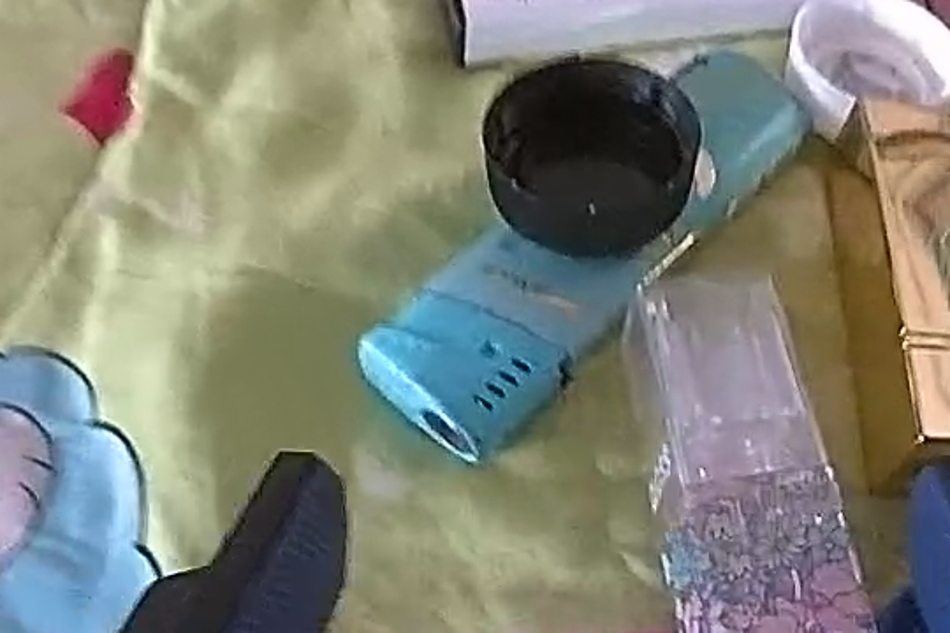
Question: Which horizontal direction in the frame leads the black cap at (593, 152) to the gold box at (928, 285)?
Answer: Right

Question: On the screen, which way vertically is the black cap at (593, 152) from the gold box at (928, 285)? Up or down?
Answer: Up

Question: which way does the gold box at (928, 285) need to move to get to the teal case at (551, 305)? left or right?
Answer: Left

Question: Image question: is the black cap at (593, 152) up or down from the teal case at (551, 305)?
Answer: Up

Question: Is the black cap at (593, 152) narrow enough to grasp if the fingers open to 1cm? Yes or no?
Answer: No

